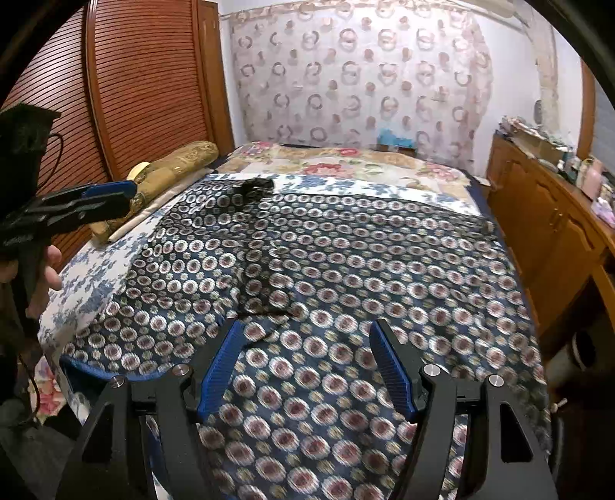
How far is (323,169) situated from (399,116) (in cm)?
97.5

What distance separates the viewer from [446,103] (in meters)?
1.306

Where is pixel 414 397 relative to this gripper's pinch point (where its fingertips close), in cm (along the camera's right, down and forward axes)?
(3.5, 0.7, -6.5)

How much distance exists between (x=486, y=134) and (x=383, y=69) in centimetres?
98.5

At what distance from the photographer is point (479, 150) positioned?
57.52 inches

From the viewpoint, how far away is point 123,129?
2.162 feet

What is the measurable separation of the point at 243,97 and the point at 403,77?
1392mm

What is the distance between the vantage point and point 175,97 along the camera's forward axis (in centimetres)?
85.5

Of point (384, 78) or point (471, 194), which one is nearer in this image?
point (471, 194)

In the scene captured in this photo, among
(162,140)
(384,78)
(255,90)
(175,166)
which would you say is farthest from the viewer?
(255,90)

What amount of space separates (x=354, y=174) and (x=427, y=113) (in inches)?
40.67

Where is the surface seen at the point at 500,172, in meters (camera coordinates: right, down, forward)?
(1.487, -0.702, 1.296)

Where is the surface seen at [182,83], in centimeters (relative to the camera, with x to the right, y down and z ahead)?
(-62.4, -91.7, 84.8)

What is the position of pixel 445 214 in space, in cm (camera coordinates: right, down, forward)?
(19.9, -7.0, 29.8)

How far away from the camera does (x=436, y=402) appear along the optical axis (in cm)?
5.8

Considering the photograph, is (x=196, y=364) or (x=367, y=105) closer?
(x=196, y=364)

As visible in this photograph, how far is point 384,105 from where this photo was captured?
1532 mm

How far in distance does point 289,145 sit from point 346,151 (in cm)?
39.4

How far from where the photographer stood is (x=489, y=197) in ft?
5.037

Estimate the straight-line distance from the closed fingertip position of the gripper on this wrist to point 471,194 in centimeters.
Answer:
132.3

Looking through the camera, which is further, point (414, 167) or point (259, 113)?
point (259, 113)

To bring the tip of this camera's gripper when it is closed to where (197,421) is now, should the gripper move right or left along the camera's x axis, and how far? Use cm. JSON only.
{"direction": "left", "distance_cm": 3.5}

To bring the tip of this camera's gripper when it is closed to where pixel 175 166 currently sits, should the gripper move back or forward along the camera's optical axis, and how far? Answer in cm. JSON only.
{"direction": "forward", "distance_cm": 33.1}

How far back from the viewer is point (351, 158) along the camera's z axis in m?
1.312

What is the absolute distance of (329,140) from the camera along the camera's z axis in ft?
6.174

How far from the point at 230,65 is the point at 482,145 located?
2.282m

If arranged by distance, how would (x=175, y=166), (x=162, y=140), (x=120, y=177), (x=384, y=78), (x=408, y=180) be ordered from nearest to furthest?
(x=175, y=166), (x=120, y=177), (x=162, y=140), (x=408, y=180), (x=384, y=78)
